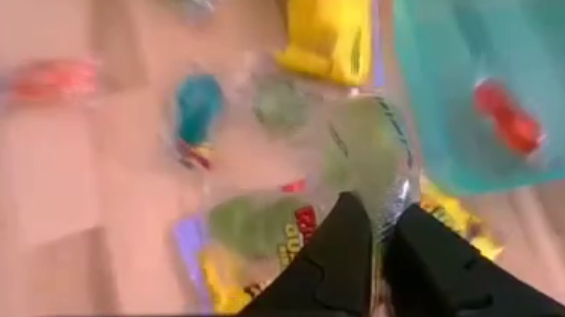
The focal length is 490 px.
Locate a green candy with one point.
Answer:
(365, 153)

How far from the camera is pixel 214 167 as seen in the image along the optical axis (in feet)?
0.89

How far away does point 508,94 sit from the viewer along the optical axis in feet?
0.86

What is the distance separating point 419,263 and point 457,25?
24.0cm

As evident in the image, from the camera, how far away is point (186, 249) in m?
0.26

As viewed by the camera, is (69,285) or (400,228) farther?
(69,285)

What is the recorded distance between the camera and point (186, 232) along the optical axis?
263 millimetres

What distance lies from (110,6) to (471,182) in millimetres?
233

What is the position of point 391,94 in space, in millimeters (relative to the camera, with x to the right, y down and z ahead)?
(61, -36, 271)

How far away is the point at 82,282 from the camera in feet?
0.86

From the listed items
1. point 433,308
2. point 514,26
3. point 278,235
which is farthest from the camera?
point 514,26

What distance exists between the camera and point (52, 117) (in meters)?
0.29

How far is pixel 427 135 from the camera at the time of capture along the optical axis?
0.26 metres

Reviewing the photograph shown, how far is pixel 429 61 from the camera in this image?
0.893ft

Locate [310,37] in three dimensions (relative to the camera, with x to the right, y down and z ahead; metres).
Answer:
(0.016, -0.066, 0.263)

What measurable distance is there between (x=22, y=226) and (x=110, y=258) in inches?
2.00

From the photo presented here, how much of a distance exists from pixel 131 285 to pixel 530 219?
20.8 cm
